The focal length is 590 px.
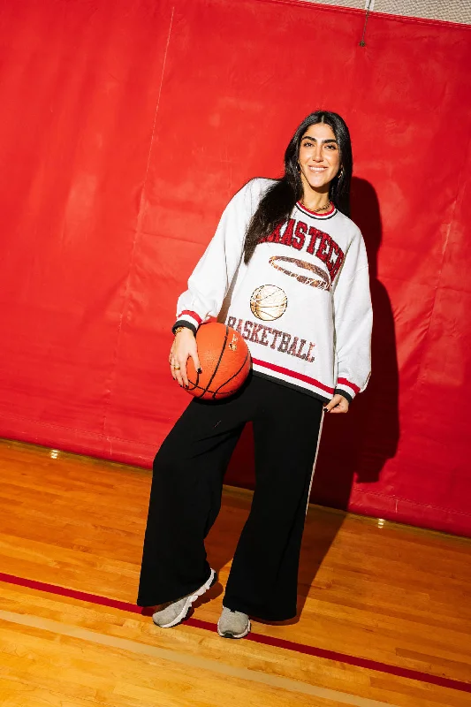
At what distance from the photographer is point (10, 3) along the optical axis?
312 centimetres

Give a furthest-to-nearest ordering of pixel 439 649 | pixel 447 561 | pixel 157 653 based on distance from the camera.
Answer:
1. pixel 447 561
2. pixel 439 649
3. pixel 157 653

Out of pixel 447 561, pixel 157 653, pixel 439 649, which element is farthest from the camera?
pixel 447 561

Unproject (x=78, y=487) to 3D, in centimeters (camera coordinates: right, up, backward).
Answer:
(-77, -66, -291)

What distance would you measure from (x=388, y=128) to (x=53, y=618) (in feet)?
8.61

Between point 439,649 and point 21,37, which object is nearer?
point 439,649

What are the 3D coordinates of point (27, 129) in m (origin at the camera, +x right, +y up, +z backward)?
(-1.10, 1.19, -3.14)

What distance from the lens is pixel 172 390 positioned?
320 cm

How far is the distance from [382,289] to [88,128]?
5.74 feet

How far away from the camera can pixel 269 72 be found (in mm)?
3014

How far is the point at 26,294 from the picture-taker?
3244 millimetres

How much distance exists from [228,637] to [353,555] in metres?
0.98

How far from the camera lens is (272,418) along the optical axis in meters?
1.82

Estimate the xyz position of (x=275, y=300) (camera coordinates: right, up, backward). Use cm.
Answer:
(12, 16, -181)

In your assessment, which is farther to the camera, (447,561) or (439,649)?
(447,561)

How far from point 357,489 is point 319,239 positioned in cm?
174

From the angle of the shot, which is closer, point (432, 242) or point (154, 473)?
point (154, 473)

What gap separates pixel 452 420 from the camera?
10.1 ft

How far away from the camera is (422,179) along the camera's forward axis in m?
2.98

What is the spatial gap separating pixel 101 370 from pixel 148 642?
1693 millimetres

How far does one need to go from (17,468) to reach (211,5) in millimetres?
2555

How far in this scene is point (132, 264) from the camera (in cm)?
317

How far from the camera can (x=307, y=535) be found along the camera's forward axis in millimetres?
2842
